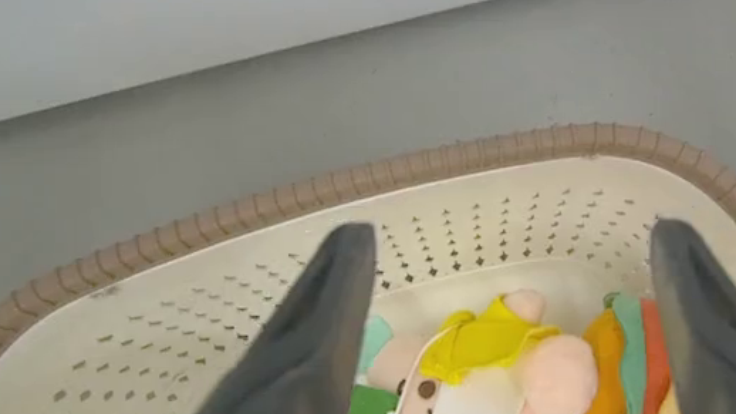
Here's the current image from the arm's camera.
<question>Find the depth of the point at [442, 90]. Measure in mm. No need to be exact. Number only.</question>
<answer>406</answer>
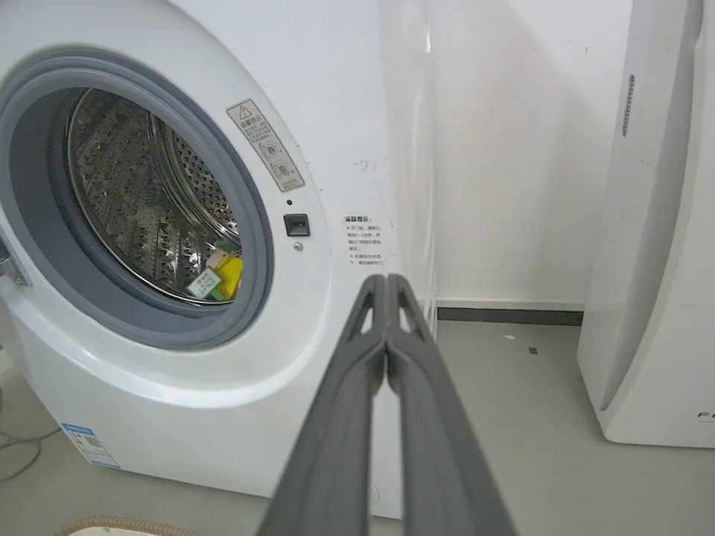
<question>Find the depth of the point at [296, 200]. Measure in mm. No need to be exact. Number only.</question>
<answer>336</answer>
